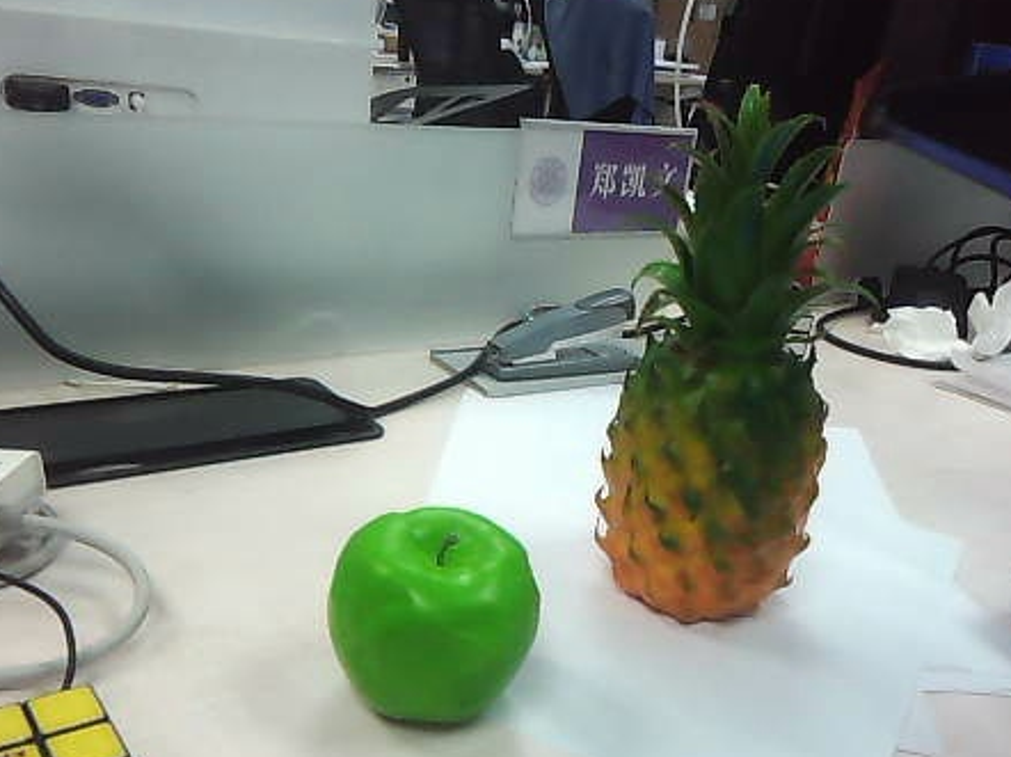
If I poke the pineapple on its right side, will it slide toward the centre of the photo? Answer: yes
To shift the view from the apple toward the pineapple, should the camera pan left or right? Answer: right
